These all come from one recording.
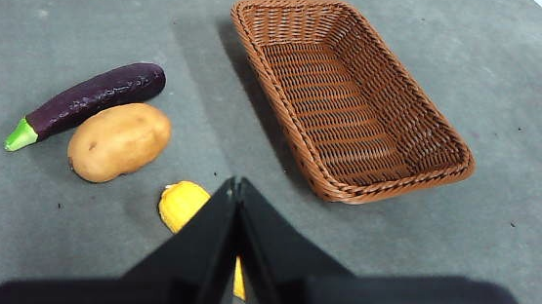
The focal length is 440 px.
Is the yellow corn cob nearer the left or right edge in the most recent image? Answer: Left.
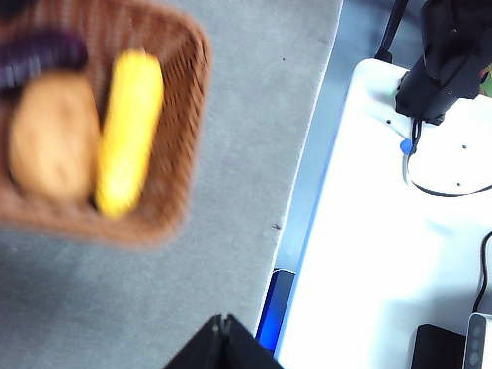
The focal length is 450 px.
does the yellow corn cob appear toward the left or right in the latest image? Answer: Left.
